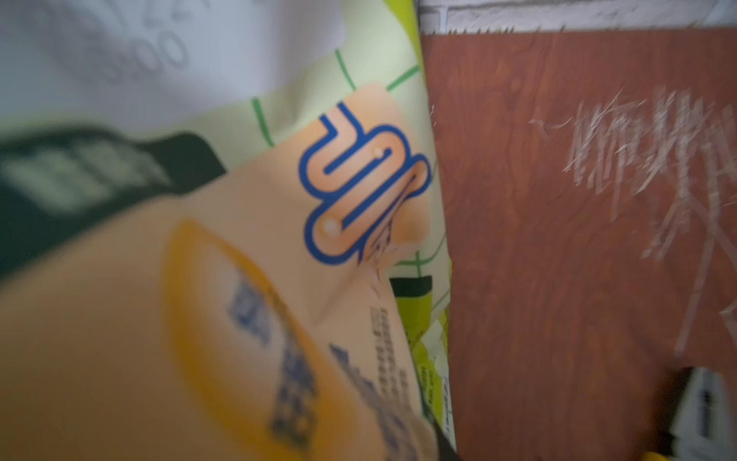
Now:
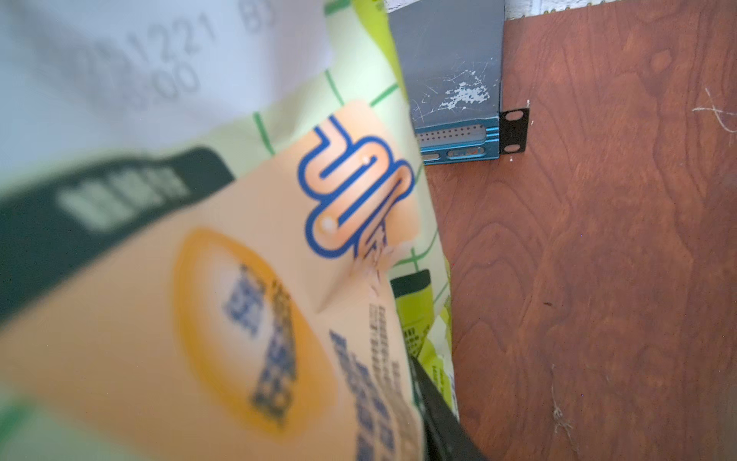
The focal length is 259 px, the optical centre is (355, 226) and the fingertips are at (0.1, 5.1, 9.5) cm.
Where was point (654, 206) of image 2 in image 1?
[502, 187]
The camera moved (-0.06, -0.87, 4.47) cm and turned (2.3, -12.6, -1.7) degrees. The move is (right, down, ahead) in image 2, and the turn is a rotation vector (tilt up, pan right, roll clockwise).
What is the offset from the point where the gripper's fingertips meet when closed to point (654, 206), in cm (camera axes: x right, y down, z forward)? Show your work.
Match in image 1: (502, 187)
Lens distortion: small
Corrected for the turn = (502, 187) rotated by (-2.3, 12.6, 1.7) degrees = (590, 198)
Parallax in x = 590 - 654 = -64 px
Pixels from centre = 590 - 355 = 235 px
Depth = (focal length × move right - pixels from centre × move ahead) / parallax = (259 × (-0.06) - 235 × 4.47) / (-64) = (-15.54 - 1050.45) / (-64) = -1065.99 / (-64) = 16.7 cm
Right of the camera ≈ 19.4 cm
Down from the camera ≈ -1.1 cm
Offset = (right, down, depth) - fingertips = (19.4, -1.1, 16.7) - (0.1, 5.1, 9.5) = (19.3, -6.2, 7.2) cm
Is that point where the fingertips would close? no
